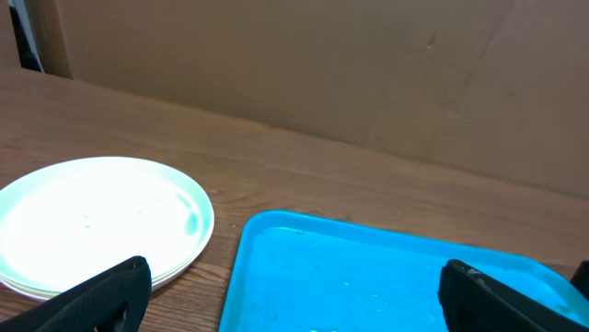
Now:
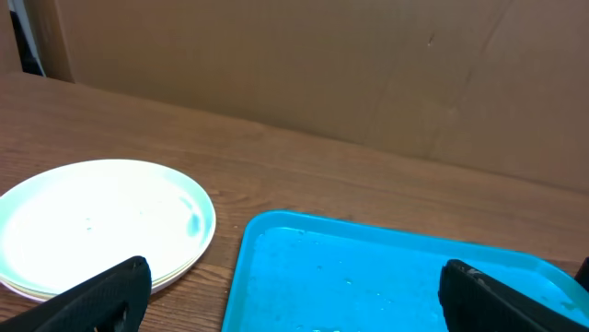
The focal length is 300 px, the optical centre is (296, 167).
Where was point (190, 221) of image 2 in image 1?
[189, 220]
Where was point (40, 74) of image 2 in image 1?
[39, 70]
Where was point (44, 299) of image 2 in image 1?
[41, 296]
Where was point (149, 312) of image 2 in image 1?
[147, 311]
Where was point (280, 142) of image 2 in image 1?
[279, 142]
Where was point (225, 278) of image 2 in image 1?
[223, 278]
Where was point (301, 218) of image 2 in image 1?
[299, 218]
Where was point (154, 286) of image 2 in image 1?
[152, 285]
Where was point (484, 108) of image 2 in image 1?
[483, 111]
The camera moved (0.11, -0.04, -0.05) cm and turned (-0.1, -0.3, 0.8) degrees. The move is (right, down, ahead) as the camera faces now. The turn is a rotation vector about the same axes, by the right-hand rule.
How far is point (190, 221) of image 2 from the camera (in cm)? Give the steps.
Same point in image 1: (189, 220)
Lens distortion: small
With the camera's turn undone = (189, 220) rotated by (0.1, 0.3, -0.8) degrees = (192, 221)
Parallax in x = 192 - 190 = 2 px, too small to triangulate
Depth ≈ 32.3 cm
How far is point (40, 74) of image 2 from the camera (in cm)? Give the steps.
Same point in image 1: (39, 70)
Lens distortion: small
With the camera's turn undone = (39, 70) rotated by (0.1, 0.3, -0.8) degrees = (40, 73)
Parallax in y = 73 - 74 = -1 px, too small to triangulate
Depth ≈ 60.2 cm
